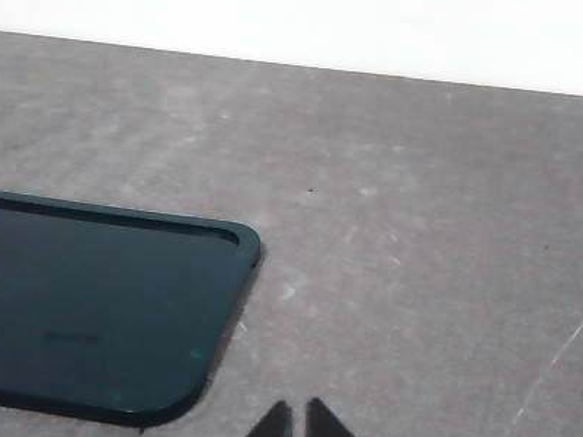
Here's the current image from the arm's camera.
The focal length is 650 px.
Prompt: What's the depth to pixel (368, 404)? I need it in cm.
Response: 28.5 centimeters

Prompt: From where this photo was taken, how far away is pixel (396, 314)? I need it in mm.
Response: 344 millimeters

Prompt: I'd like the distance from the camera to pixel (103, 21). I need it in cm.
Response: 75.0 centimeters

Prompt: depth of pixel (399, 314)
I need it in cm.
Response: 34.4 centimeters

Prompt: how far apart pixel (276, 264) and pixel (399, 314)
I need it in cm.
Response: 7.9 centimeters

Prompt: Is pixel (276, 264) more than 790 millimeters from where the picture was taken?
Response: no

